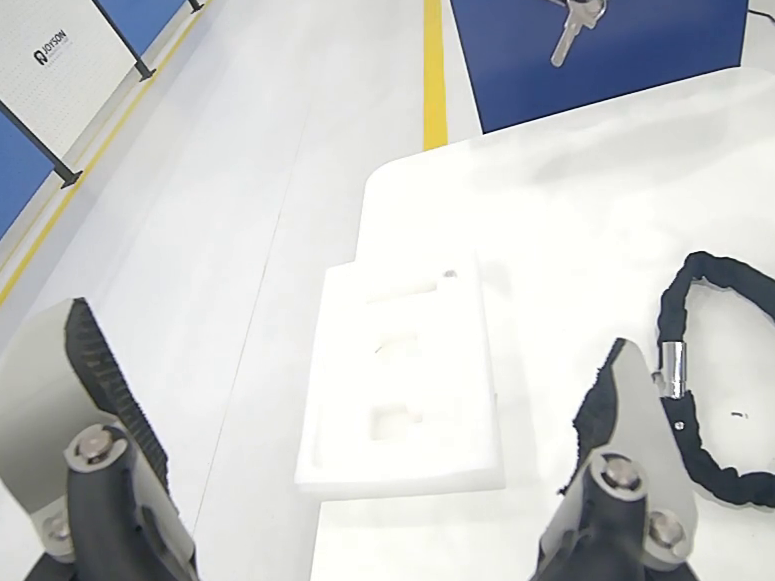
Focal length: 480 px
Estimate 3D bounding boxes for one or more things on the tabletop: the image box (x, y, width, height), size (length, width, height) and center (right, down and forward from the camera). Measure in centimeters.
1. white foam tray: [295, 254, 209, 245], [29.3, 19.6, 4.2], [1.4, 8.0, 53.1] cm

